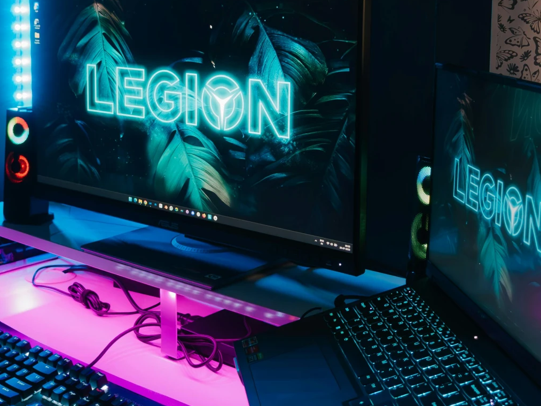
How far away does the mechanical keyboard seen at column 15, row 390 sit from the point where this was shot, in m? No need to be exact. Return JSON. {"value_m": 1.2}
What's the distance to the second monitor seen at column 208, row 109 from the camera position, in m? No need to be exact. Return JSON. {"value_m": 1.3}
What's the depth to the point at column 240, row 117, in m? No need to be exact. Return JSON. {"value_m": 1.3}
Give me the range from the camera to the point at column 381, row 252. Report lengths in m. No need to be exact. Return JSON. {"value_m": 1.4}
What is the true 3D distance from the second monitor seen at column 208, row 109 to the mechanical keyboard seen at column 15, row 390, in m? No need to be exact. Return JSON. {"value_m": 0.4}
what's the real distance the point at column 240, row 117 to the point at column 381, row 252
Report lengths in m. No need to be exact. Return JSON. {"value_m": 0.3}
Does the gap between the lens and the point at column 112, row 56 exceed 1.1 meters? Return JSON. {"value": true}
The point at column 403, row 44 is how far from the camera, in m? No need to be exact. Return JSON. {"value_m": 1.3}
